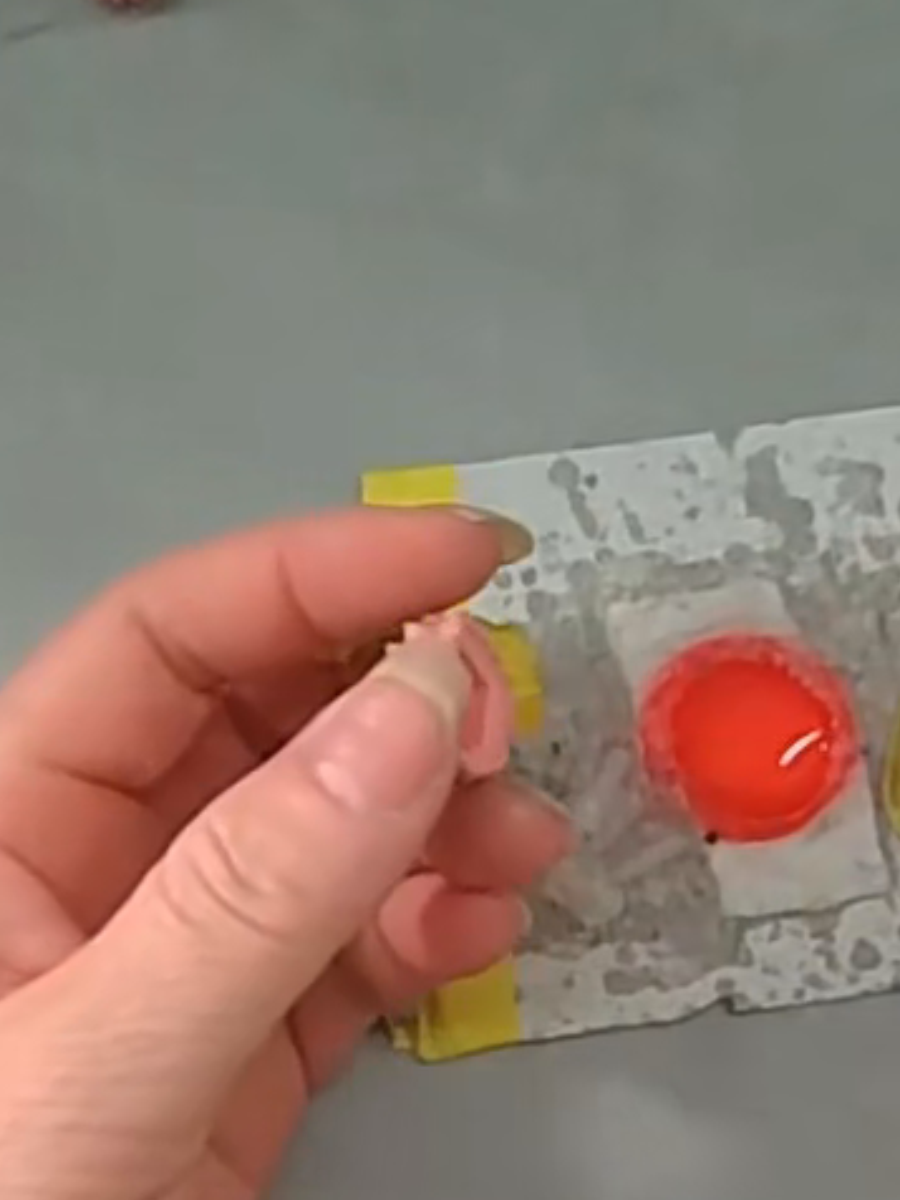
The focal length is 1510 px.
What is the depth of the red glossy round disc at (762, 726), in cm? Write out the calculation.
Edge pixels: (638, 736), (857, 736)
True span ≈ 3.3 cm
Span in pixels = 857 - 638 = 219 px
Distance from the camera = focal length * true span / span in pixels = 1510 * 3.3 / 219 = 22.8 cm
